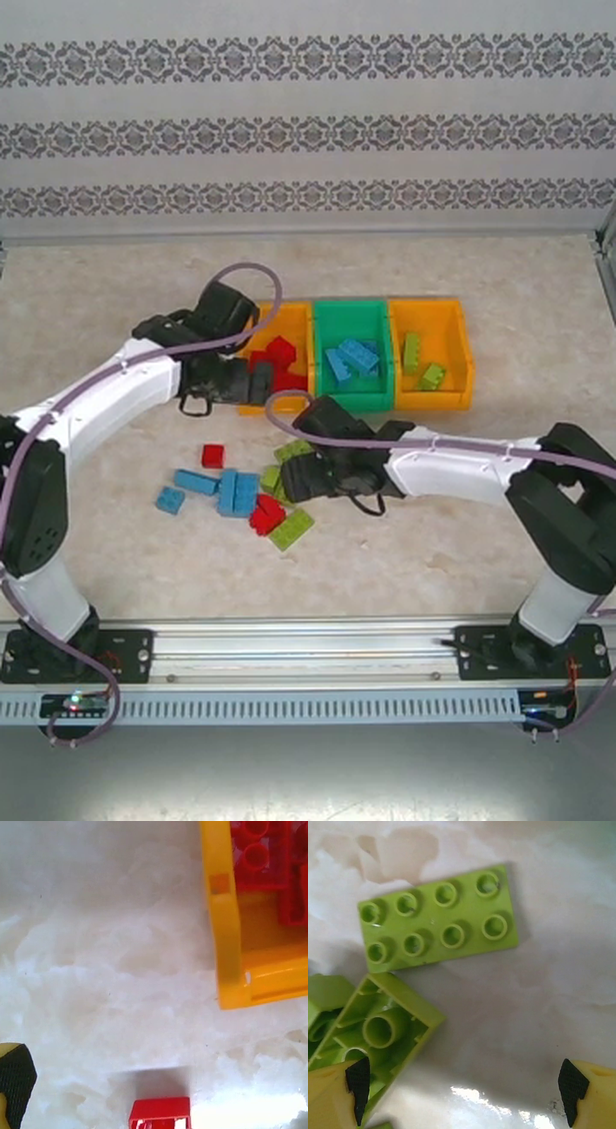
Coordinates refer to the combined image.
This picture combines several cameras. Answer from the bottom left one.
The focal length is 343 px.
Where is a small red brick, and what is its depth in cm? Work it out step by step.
Position in the image: (159, 1122)
Endpoints: (129, 1120), (190, 1120)
Apparent size = 190 − 129 = 61 px
Physical size ≈ 3.2 cm
Distance = focal length × physical size ÷ apparent size = 343 × 3.2 ÷ 61 = 18.0 cm
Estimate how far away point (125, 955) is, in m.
0.193
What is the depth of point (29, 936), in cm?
19.2
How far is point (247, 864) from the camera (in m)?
0.169
